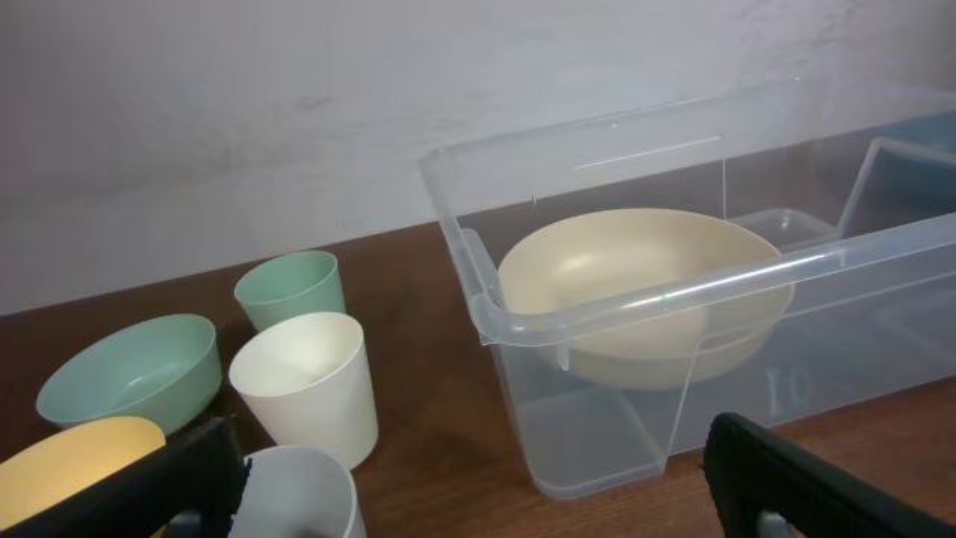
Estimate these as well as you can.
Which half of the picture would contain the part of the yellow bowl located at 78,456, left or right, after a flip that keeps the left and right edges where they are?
left
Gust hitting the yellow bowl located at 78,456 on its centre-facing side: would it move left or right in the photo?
left
